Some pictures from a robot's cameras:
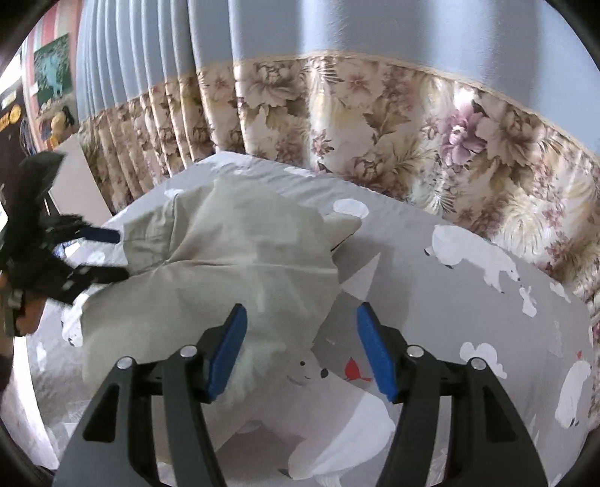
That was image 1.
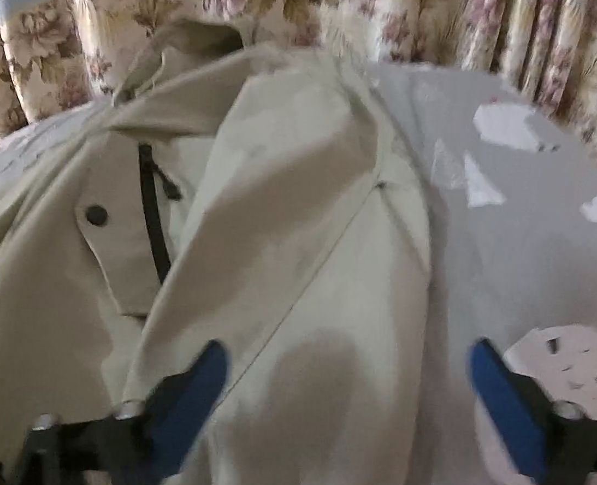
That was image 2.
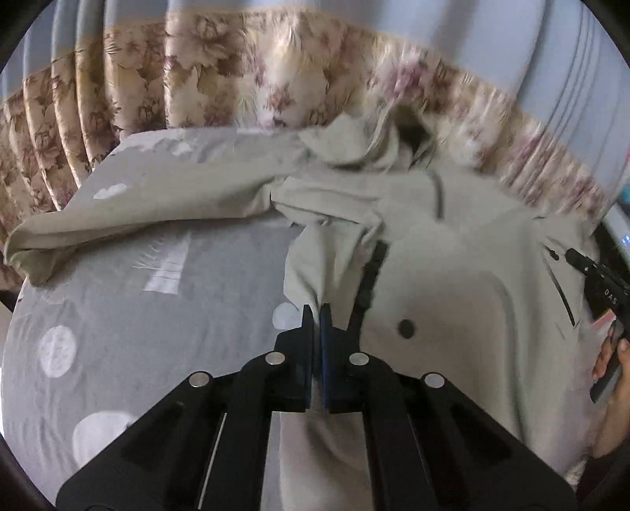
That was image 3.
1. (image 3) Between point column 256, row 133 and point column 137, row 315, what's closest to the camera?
Point column 137, row 315 is the nearer one.
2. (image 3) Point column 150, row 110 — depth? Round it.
41 centimeters, roughly.
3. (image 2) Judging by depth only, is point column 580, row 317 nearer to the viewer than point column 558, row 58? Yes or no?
yes
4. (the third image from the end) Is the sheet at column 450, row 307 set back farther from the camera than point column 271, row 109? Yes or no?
no
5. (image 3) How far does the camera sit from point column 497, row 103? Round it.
The camera is 39 centimeters from point column 497, row 103.
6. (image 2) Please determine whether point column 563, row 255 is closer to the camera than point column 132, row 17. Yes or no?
yes
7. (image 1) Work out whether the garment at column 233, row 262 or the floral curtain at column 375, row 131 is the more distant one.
The floral curtain is more distant.
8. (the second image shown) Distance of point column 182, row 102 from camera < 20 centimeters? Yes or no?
no
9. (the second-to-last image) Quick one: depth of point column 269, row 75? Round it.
Looks like 29 centimeters.
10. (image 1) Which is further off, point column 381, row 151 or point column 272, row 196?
The farther one is point column 381, row 151.
